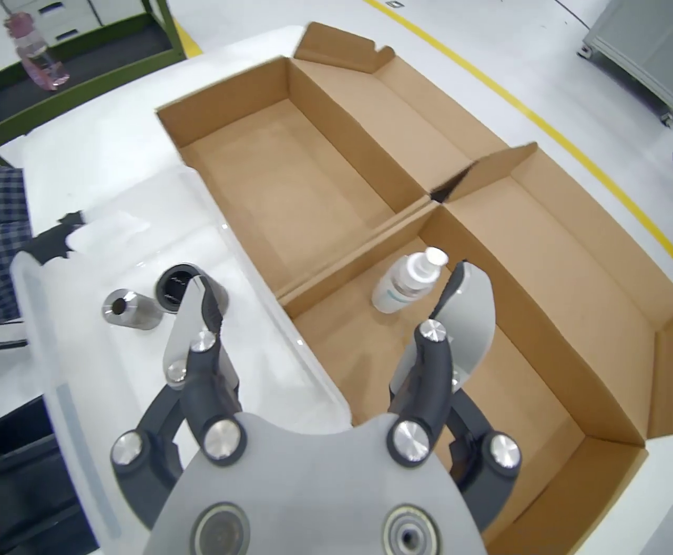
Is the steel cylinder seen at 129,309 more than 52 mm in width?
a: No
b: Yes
a: No
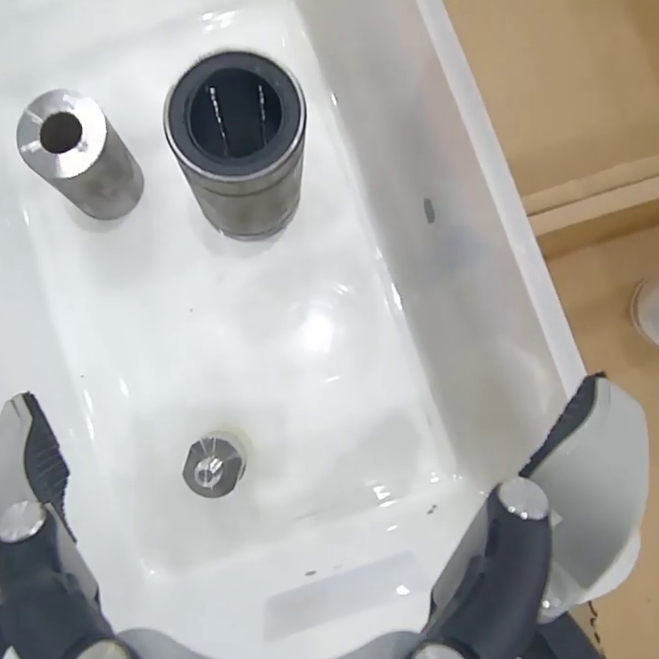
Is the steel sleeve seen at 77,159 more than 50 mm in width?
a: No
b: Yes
a: No
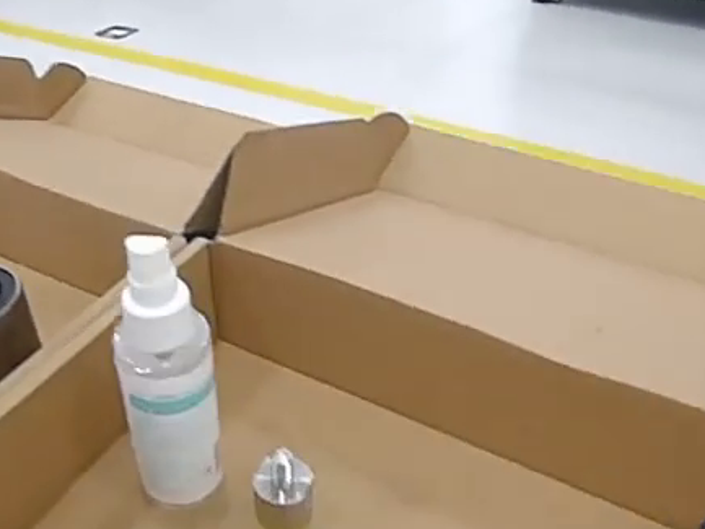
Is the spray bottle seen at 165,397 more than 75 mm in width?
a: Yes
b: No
b: No
